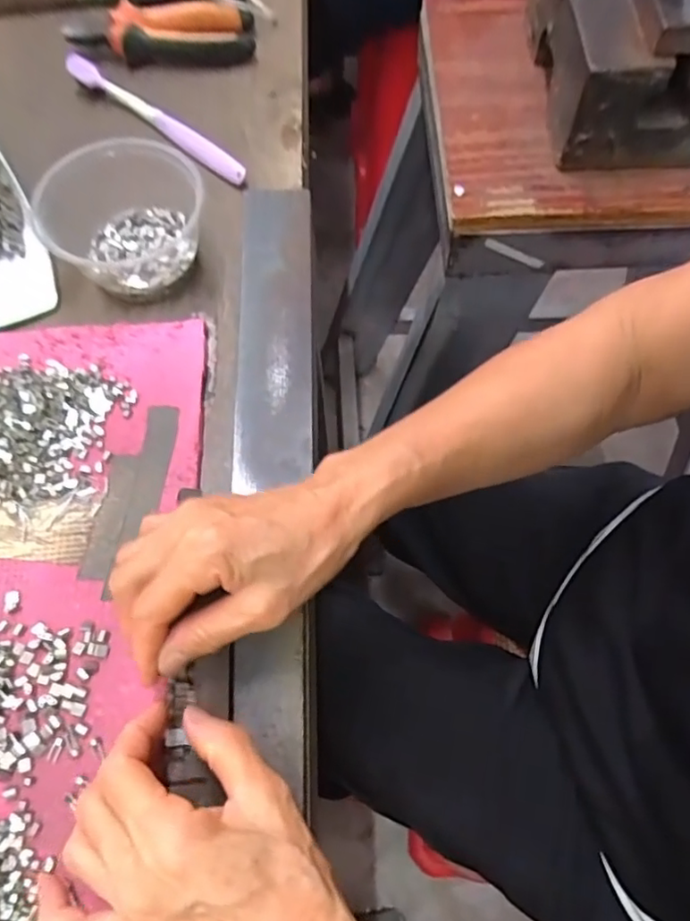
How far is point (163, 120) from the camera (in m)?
0.451
